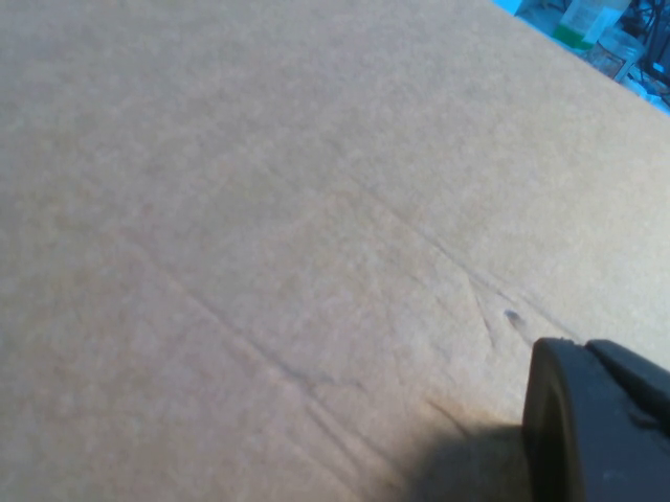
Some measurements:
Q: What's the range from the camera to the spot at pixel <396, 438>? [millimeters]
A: 106 mm.
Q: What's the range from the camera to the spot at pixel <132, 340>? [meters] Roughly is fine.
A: 0.10 m.
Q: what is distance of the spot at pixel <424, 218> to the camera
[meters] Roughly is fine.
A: 0.14 m.
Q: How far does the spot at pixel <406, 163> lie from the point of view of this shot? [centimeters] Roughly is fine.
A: 16 cm.
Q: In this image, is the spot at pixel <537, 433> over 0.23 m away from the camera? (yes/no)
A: No.
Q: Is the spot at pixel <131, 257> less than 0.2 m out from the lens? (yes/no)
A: Yes.
